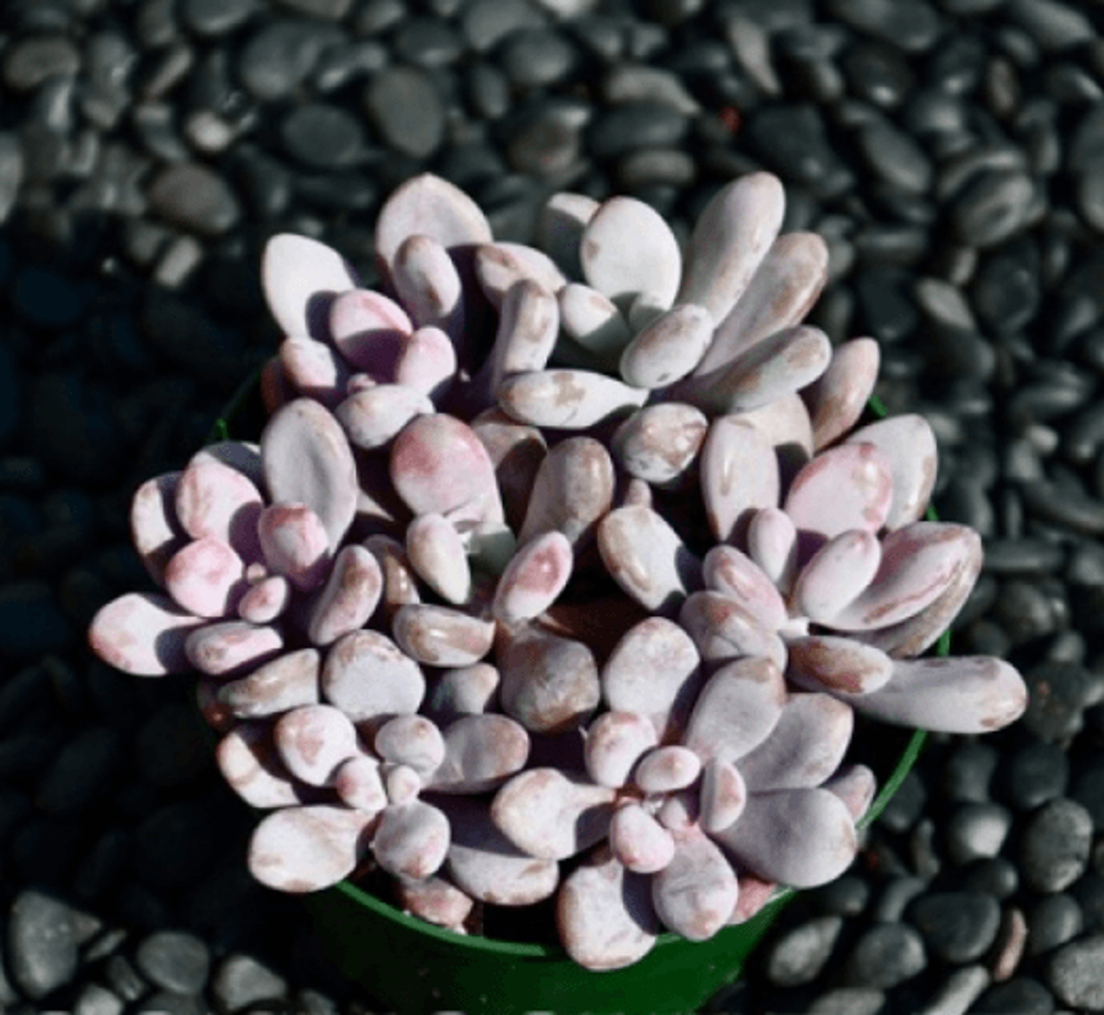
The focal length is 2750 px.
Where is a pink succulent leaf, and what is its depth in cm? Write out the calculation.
Position in the image: (948, 696)
Edges: (838, 696), (1026, 691)
Size in the image = sqrt((1026 - 838)**2 + (696 - 691)**2) = 188 px
Real size ~ 2.5 cm
Depth = focal length * real size / size in the image = 2750 * 2.5 / 188 = 36.6 cm
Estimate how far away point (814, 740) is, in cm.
35.6
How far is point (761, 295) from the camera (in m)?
0.382
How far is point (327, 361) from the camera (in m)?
0.386
